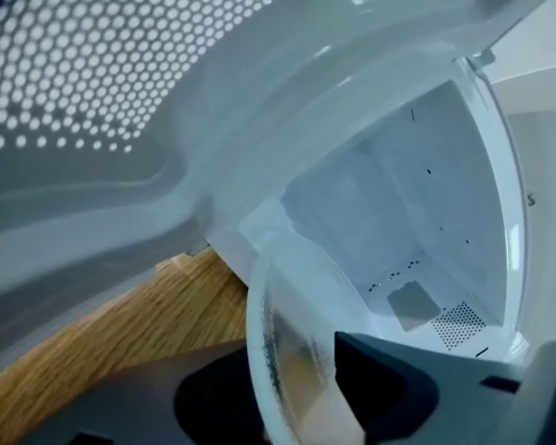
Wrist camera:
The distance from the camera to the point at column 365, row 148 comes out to 29 cm.
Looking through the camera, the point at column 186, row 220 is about 7 cm away.
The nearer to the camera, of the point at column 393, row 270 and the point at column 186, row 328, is the point at column 186, row 328.
